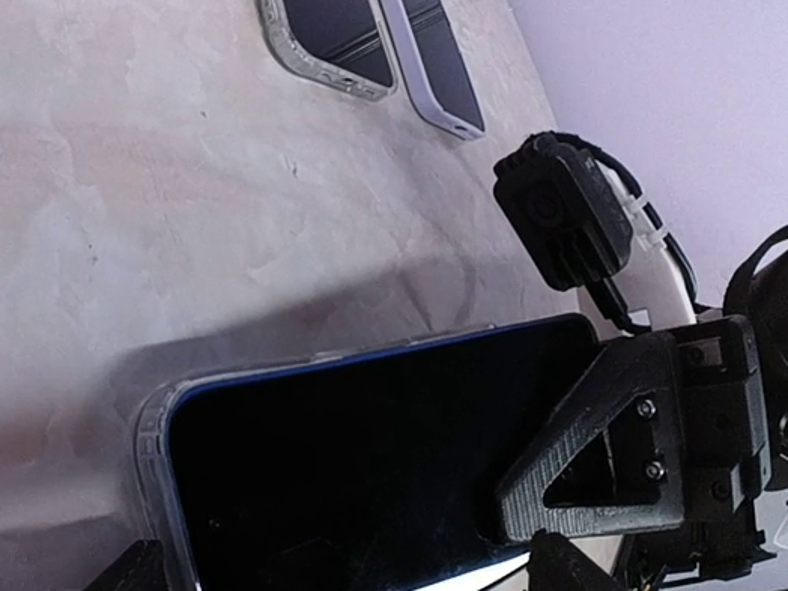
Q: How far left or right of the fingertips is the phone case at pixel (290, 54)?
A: Approximately 1.8 centimeters to the left.
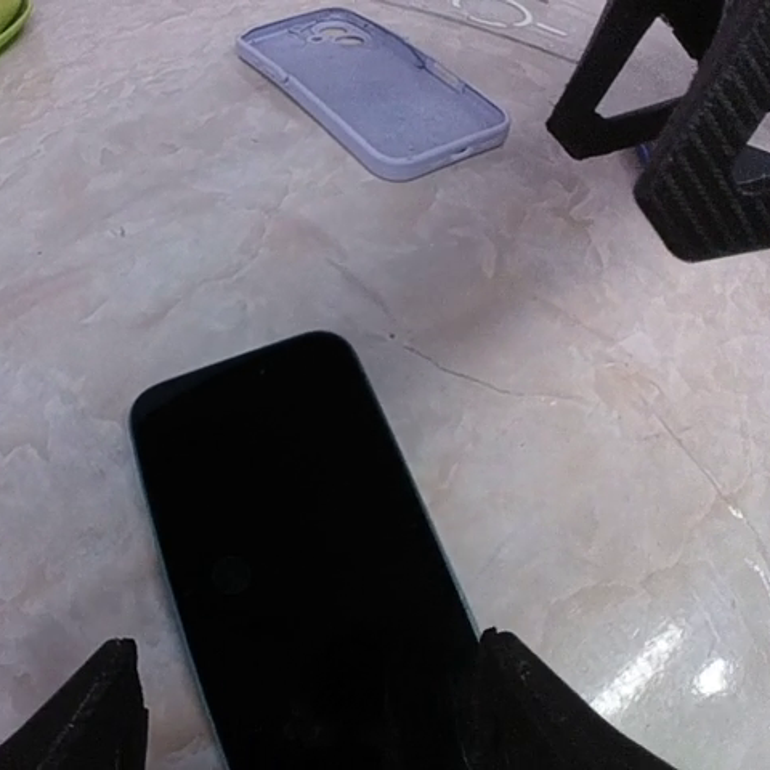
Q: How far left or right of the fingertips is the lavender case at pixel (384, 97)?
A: Approximately 4.0 centimeters to the right.
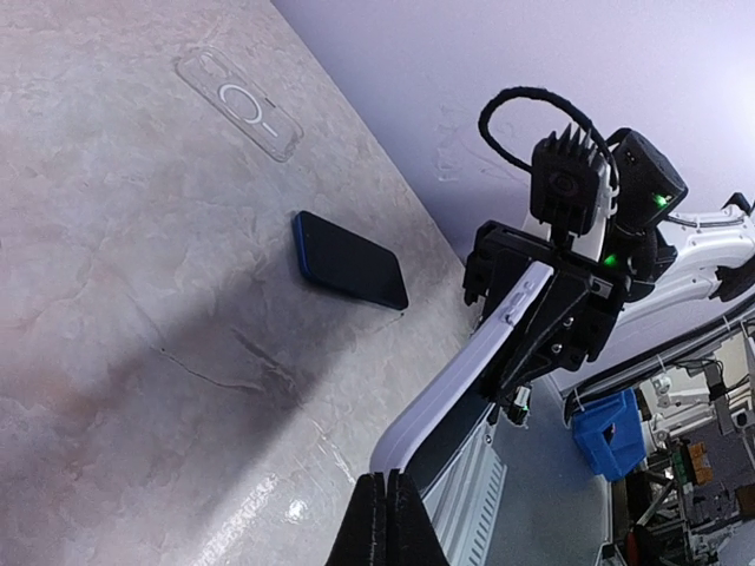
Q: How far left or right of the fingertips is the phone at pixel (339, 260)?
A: Approximately 3.6 centimeters to the left.
